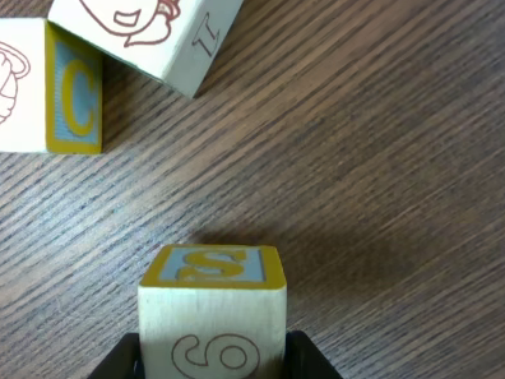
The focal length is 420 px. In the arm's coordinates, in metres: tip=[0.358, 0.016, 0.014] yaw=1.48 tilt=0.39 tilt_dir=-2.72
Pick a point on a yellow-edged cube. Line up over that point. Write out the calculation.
Yellow-edged cube: pixel (214, 317)
Spot straight below the gripper: (212, 355)
Gap right in the image ≈ 0.003 m
Gap up in the image ≈ 0.013 m
Image right, in the arm's axes = (cos(yaw), sin(yaw)) = (cos(1.48), sin(1.48)) = (0.091, 0.996)
Image up, in the arm's axes = (-sin(yaw), cos(yaw)) = (-0.996, 0.091)
Move = gap right × image right + gap up × image up = 0.003 × (0.091, 0.996) + 0.013 × (-0.996, 0.091) = (-0.013, 0.004) m
New position = tip + move = (0.358, 0.016) + (-0.013, 0.004) = (0.345, 0.020) m
Length of the move = √((-0.013)² + 0.004²) = 0.014 m
Lined up already (within 0.02 m)? 0.014 < 0.02, so yes
